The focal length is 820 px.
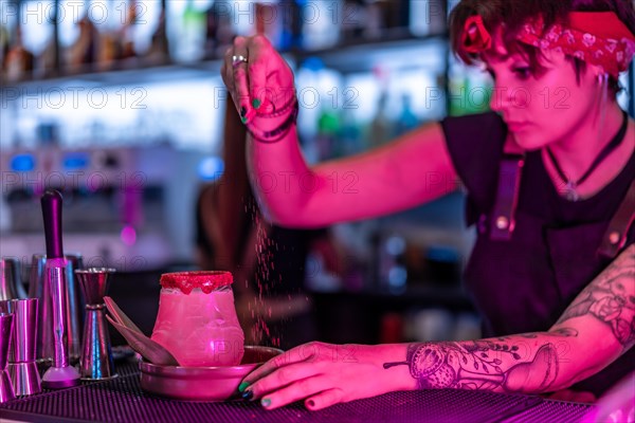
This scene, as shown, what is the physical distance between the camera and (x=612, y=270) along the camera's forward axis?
4.82 ft

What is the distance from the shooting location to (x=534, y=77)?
1541 millimetres

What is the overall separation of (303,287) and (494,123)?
66.3 inches

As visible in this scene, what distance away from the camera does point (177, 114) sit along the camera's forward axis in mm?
4609

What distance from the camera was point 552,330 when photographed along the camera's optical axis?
1339 mm

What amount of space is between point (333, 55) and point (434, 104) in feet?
1.69

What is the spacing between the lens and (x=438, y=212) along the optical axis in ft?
12.4

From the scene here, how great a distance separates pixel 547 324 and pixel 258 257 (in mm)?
1400

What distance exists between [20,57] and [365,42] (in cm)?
238

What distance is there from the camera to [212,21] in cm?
414

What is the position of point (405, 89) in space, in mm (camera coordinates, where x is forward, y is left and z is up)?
(3725, -401, 554)

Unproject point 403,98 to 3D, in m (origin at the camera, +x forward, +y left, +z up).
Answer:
(3.58, -0.38, 0.49)

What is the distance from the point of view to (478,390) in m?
1.14

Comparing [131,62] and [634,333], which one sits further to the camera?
[131,62]

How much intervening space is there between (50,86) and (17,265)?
3.66 meters

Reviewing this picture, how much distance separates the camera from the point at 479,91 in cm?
335

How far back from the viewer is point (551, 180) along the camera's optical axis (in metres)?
1.76

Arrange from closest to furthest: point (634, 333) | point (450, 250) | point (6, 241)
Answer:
point (634, 333) < point (450, 250) < point (6, 241)

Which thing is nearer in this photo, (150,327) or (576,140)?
(150,327)

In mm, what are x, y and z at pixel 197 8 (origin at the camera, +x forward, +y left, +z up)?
(4227, 618, 1043)

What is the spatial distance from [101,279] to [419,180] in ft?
2.97

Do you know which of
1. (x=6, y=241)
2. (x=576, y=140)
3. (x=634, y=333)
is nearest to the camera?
(x=634, y=333)
